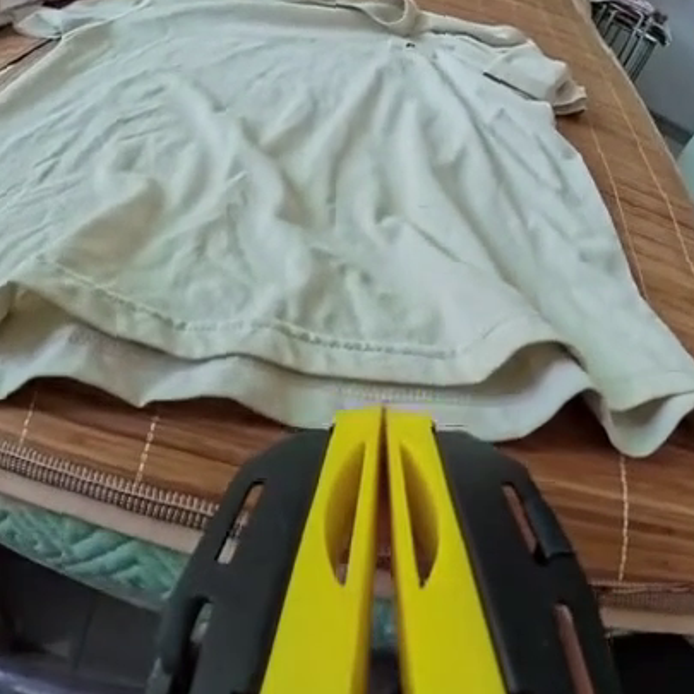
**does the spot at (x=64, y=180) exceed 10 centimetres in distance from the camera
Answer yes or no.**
Yes

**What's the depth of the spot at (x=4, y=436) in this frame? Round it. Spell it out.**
Sixteen centimetres

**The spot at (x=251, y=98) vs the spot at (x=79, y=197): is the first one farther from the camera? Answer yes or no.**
Yes

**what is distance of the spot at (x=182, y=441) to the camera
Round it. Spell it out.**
Seventeen centimetres

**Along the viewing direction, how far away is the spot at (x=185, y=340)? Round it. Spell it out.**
Eighteen centimetres

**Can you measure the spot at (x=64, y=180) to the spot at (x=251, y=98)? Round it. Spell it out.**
Seventeen centimetres

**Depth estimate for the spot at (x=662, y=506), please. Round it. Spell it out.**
Seventeen centimetres

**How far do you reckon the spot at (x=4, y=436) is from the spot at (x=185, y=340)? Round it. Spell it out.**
Eight centimetres

